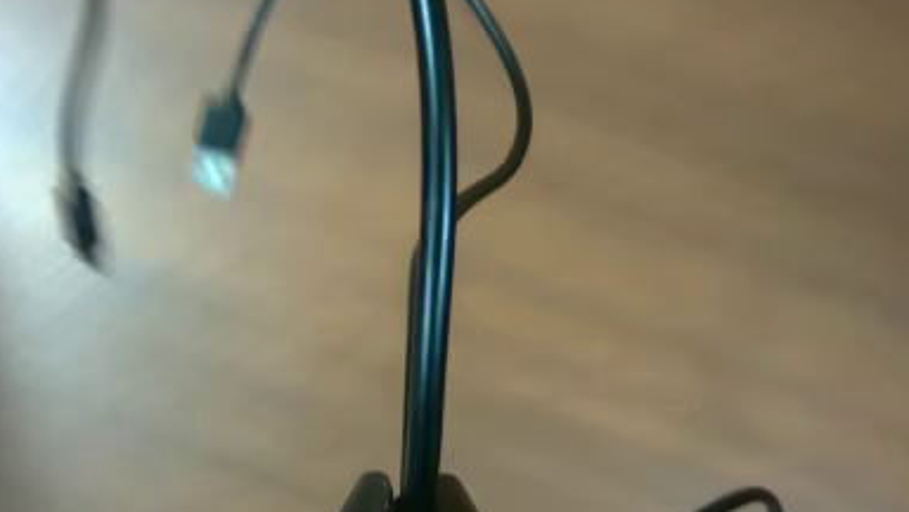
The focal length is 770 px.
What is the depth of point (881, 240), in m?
0.40
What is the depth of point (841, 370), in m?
0.39
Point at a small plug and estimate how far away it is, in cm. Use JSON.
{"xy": [221, 124], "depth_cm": 40.0}
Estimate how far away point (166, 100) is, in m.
0.40
